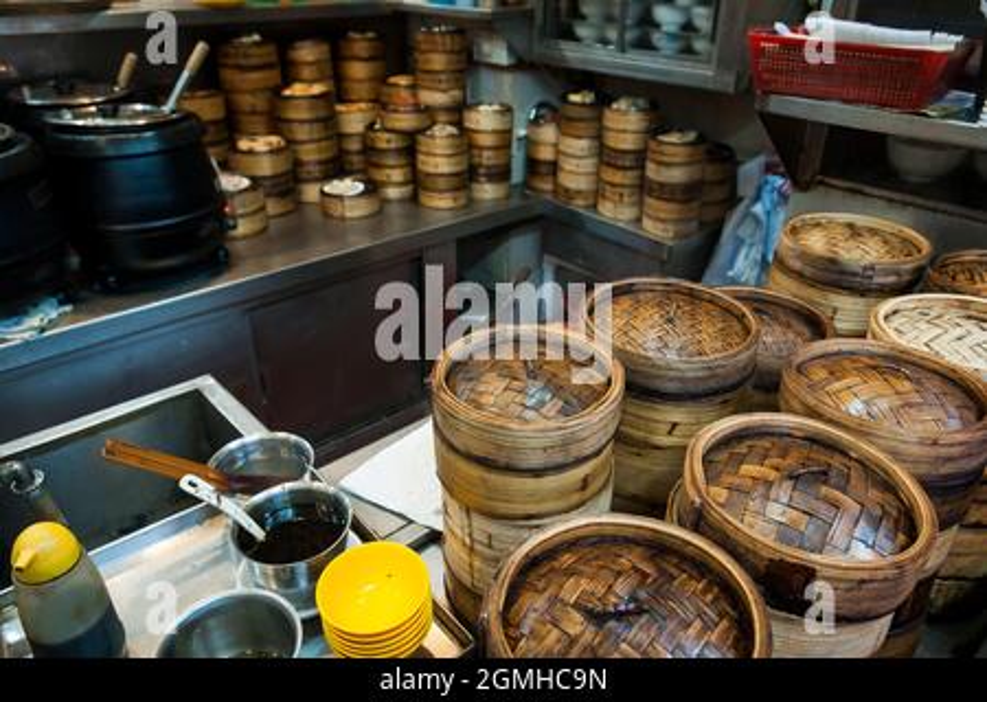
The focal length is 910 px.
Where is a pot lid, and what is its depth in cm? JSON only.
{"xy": [112, 117], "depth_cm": 162.3}
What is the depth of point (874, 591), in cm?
78.9
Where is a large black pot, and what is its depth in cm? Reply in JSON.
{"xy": [137, 191], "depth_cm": 161.3}
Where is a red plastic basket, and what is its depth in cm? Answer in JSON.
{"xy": [854, 71], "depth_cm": 136.9}
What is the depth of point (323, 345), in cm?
210.5
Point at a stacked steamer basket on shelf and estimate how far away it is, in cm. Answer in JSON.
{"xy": [518, 444], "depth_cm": 84.5}
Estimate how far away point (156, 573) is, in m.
1.027
